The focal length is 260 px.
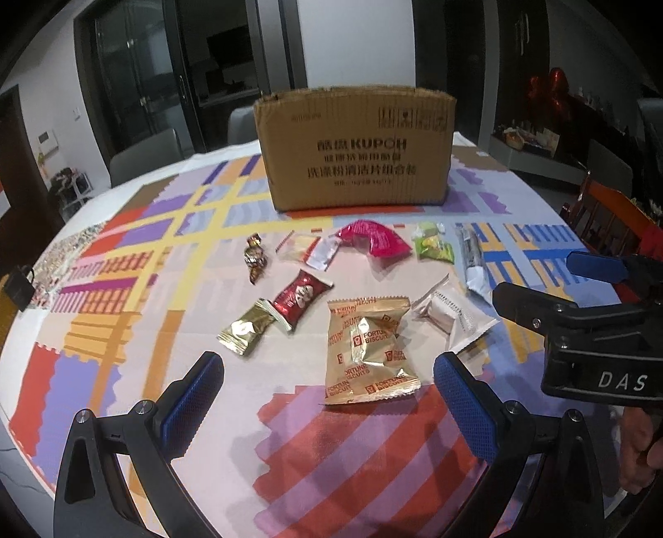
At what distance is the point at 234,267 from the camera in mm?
265

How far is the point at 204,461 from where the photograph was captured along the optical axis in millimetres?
133

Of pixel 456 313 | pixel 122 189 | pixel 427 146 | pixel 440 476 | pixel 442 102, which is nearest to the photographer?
pixel 440 476

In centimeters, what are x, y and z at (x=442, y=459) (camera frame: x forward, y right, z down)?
(12.4, 7.5, 11.7)

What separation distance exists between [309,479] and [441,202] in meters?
0.337

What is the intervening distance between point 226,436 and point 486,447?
0.163 m

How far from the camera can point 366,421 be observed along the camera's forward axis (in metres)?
0.151

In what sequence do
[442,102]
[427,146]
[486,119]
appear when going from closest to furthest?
[442,102]
[427,146]
[486,119]

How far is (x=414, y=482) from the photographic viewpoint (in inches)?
4.61

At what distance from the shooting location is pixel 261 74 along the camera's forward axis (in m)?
1.136

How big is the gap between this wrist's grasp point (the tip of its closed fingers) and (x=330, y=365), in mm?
43

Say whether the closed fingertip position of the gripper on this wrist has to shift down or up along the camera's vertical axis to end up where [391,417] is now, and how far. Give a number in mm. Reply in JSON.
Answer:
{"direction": "down", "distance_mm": 57}

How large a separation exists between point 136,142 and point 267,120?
181.8 centimetres

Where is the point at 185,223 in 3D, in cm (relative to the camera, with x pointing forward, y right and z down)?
(34.8, -22.3, -9.1)

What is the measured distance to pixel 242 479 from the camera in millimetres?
125

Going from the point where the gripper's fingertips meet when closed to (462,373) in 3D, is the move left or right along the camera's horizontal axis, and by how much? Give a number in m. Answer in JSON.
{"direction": "right", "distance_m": 0.053}

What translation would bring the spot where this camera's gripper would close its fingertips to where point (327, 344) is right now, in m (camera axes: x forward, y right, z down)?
(0.048, 0.000, 0.011)

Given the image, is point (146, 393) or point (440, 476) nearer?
point (440, 476)

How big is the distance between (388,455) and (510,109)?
2738 mm

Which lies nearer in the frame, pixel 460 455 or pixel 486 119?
pixel 460 455

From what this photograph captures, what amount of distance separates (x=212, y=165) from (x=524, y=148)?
93.03 inches

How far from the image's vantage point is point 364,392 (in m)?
0.152

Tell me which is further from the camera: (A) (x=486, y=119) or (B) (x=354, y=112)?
(A) (x=486, y=119)

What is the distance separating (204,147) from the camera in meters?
1.330

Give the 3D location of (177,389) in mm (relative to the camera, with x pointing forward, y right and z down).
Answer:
(76, -56, 40)

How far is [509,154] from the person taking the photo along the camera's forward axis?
60.97 inches

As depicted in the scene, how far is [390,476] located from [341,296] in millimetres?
153
